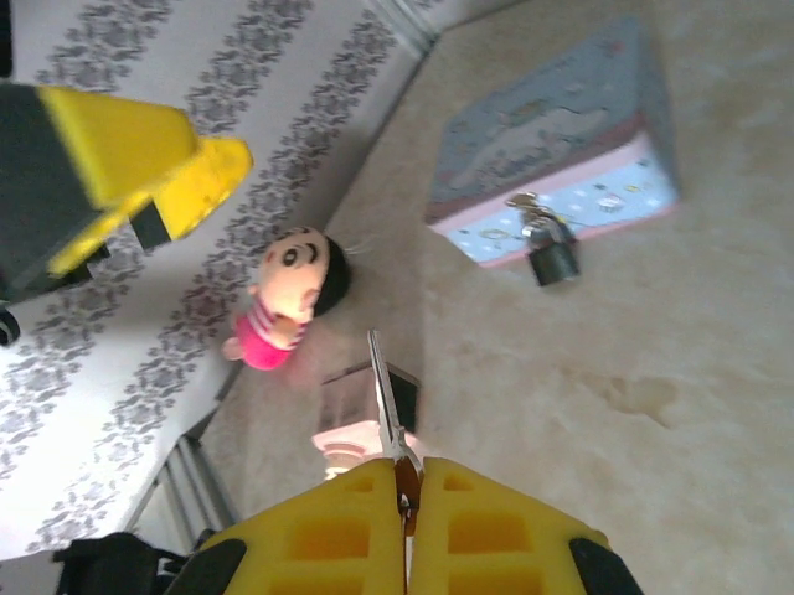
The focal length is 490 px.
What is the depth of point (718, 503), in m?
0.237
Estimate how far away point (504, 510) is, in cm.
7.2
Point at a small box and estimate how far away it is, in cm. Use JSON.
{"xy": [577, 135], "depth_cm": 32.1}
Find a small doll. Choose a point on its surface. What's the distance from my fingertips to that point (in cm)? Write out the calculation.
Where the fingertips would meet: pixel (400, 487), depth ≈ 9.3 cm
Small doll: pixel (304, 272), depth ≈ 52.4 cm
Ahead = object depth − fingertip depth = 52.4 − 9.3 = 43.1 cm
Right of the fingertips ≈ -10.0 cm
Down from the fingertips ≈ -6.8 cm
Straight-line distance = √(ahead² + right² + down²) = √(43.1² + (-10.0)² + (-6.8)²) = 44.8 cm
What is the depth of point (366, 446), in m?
0.399
